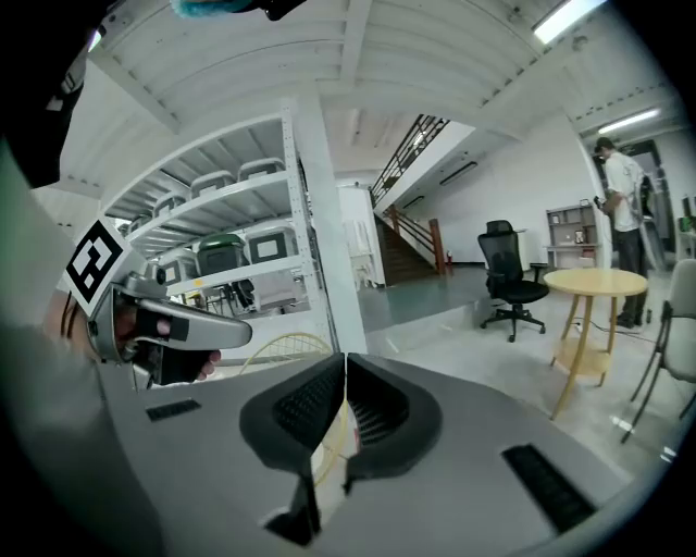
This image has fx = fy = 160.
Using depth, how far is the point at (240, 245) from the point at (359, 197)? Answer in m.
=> 3.13 m
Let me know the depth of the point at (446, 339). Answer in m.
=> 1.47 m
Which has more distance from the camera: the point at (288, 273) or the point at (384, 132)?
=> the point at (384, 132)
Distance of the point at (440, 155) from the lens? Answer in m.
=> 2.44 m
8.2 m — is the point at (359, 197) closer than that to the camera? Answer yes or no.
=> yes
